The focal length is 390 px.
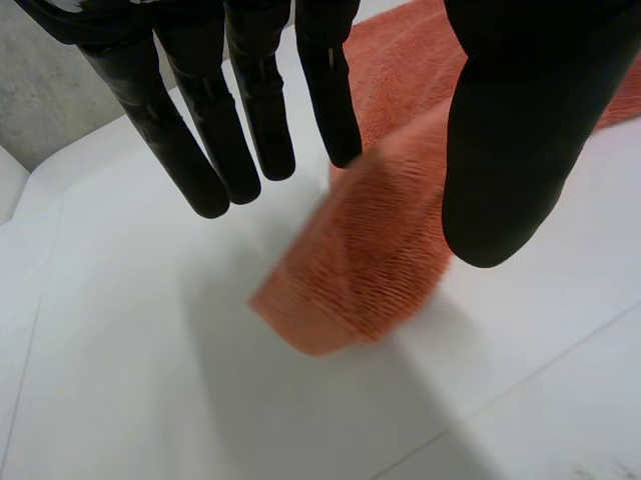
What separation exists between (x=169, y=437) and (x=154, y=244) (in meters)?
0.137

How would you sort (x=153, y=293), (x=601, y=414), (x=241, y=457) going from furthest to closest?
(x=153, y=293)
(x=241, y=457)
(x=601, y=414)

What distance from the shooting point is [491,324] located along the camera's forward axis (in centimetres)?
13.9

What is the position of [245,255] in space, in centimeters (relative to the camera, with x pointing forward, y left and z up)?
(21.4, 4.1, -0.7)

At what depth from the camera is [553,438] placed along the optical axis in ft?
0.358

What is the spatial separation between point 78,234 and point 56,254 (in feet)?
0.070

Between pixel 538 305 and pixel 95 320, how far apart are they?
0.220 m

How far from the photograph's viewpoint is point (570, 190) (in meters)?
0.167

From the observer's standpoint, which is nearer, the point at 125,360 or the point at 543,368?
the point at 543,368

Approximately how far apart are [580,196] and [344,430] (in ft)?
0.440

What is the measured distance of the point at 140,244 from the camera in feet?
0.855

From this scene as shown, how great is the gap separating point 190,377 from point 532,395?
130 millimetres

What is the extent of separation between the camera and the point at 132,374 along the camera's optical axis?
0.593 feet

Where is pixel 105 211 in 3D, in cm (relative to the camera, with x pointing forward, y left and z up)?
(31.7, 17.5, 2.6)

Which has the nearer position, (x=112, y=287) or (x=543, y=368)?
(x=543, y=368)

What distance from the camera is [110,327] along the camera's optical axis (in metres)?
0.211

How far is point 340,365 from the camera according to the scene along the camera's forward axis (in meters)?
0.148

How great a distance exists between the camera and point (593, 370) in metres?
0.117

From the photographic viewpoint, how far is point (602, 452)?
0.103 m

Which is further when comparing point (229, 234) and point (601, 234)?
point (229, 234)

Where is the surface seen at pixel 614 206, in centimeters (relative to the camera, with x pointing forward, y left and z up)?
(15.4, -11.6, 1.5)

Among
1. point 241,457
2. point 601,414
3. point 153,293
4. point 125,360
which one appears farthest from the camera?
point 153,293

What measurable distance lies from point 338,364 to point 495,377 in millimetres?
55
